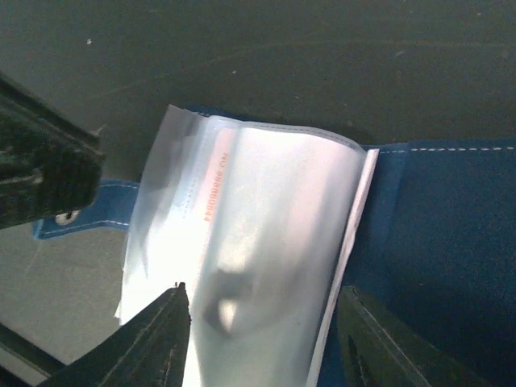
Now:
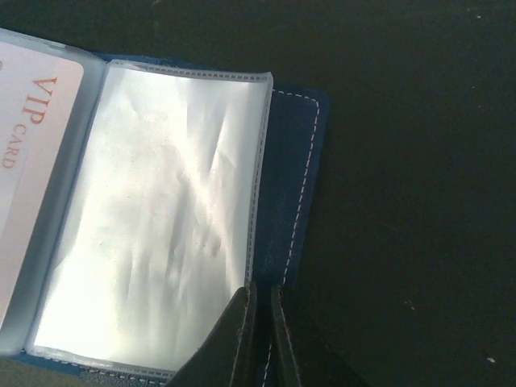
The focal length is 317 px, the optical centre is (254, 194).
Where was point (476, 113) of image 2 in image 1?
out of view
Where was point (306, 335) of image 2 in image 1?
on the gripper
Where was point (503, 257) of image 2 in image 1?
out of view
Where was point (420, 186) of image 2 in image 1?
out of view
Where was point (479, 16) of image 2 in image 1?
out of view
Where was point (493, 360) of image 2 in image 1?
out of view
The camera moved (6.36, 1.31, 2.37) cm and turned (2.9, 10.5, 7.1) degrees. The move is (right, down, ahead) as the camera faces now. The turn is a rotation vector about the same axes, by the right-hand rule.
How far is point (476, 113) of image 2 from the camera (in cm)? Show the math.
Same point in image 1: out of view, so can't triangulate
Depth by eye ≈ 11.7 cm
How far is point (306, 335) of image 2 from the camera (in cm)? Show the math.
Same point in image 1: it moves with the camera, so can't triangulate
Depth by eye ≈ 6.4 cm
